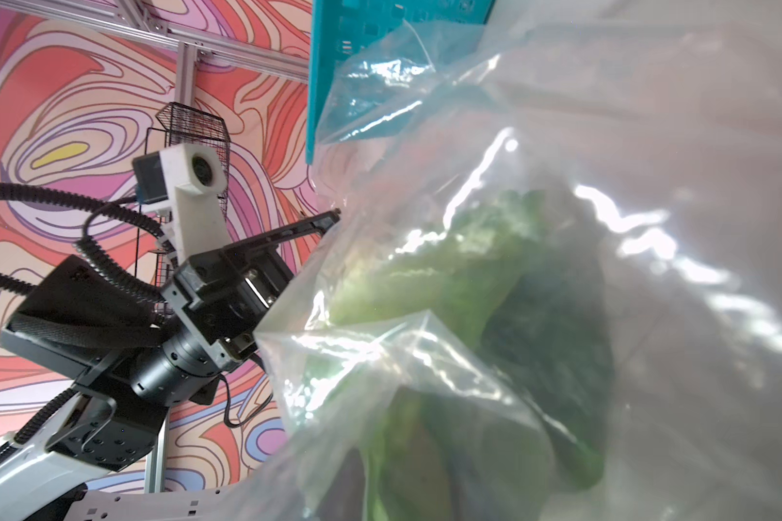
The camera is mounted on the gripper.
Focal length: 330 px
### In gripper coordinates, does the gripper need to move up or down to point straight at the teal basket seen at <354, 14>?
up

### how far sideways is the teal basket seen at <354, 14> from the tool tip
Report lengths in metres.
left 0.028 metres

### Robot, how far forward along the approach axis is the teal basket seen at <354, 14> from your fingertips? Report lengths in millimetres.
approx. 149 millimetres

